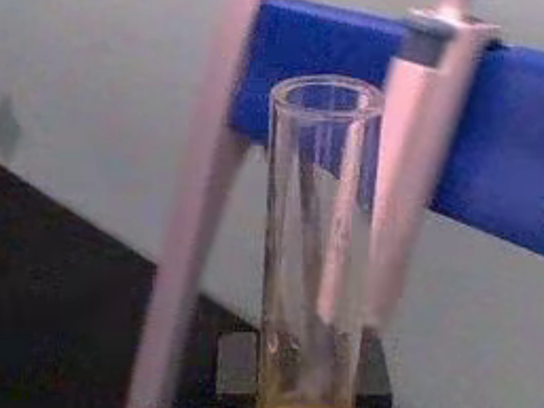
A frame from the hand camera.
From the lens, pixel (x=517, y=20) is about forty-two centimetres away.
Pixel (x=22, y=303) sits sixty-four centimetres from the camera.
From the lens, pixel (x=411, y=157) is about thirty centimetres away.
As far as I can tell, pixel (x=354, y=26) is thirty-five centimetres from the camera.
When pixel (x=37, y=58) and the test tube at (x=314, y=297) are compared by distance to the camera, the closer is the test tube at (x=314, y=297).
Of pixel (x=157, y=326) and pixel (x=151, y=151), the shallower in depth is pixel (x=157, y=326).
The actual distance between the test tube at (x=314, y=297) and pixel (x=517, y=20) is close to thirty-three centimetres.
